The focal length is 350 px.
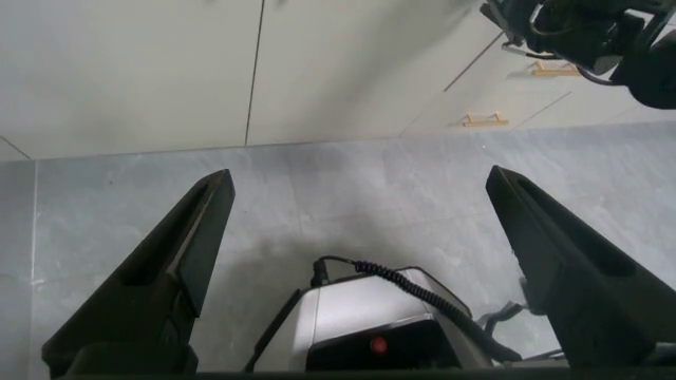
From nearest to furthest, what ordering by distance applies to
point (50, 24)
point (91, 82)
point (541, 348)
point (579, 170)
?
1. point (50, 24)
2. point (91, 82)
3. point (541, 348)
4. point (579, 170)

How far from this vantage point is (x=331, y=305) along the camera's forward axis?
0.60 metres

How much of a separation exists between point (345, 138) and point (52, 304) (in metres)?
0.70

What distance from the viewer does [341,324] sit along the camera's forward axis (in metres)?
0.60

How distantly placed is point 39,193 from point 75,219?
0.09 m

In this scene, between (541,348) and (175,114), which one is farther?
(541,348)

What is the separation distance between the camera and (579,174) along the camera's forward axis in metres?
1.25

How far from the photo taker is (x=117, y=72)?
0.47 m

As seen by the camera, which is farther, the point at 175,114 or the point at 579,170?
the point at 579,170

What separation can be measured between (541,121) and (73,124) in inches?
47.30

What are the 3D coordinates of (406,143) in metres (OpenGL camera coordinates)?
(0.222, 0.163, -1.044)

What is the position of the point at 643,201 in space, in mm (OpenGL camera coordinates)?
(1224, -17, -1318)

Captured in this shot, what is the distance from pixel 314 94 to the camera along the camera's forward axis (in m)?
0.63

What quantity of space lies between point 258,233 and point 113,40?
1.678 ft

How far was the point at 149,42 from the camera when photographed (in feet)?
1.42

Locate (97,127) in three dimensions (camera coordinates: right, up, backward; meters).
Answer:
(-0.402, 0.119, -0.583)

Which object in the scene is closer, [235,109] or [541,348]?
[235,109]

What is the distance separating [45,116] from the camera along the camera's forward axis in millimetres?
527

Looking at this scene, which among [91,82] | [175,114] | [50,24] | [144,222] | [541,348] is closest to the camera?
[50,24]

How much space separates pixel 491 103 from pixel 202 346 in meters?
0.88

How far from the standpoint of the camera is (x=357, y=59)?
0.56m

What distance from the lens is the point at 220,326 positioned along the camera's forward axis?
0.75 metres

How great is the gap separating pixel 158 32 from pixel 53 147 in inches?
14.19
